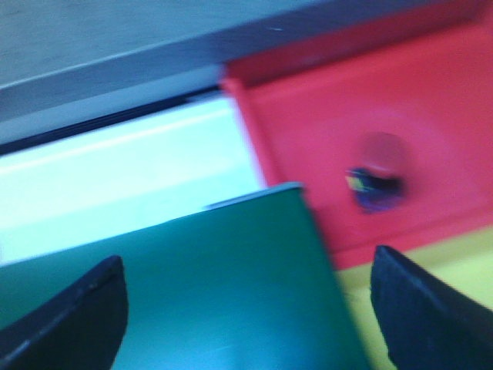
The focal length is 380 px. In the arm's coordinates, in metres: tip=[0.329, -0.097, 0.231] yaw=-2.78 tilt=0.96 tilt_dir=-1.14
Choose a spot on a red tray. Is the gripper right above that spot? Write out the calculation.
Red tray: pixel (421, 89)
Spot straight below the gripper: (276, 358)
Gap right in the image ≈ 0.164 m
Gap up in the image ≈ 0.262 m
Image right, in the arm's axes = (cos(yaw), sin(yaw)) = (cos(-2.78), sin(-2.78)) = (-0.935, -0.354)
Image up, in the arm's axes = (-sin(yaw), cos(yaw)) = (0.354, -0.935)
Move = gap right × image right + gap up × image up = 0.164 × (-0.935, -0.354) + 0.262 × (0.354, -0.935) = (-0.061, -0.303) m
New position = tip + move = (0.329, -0.097) + (-0.061, -0.303) = (0.268, -0.400) m
Length of the move = √((-0.061)² + (-0.303)²) = 0.309 m
Lined up (within 0.02 m)? 0.309 ≥ 0.02, so no
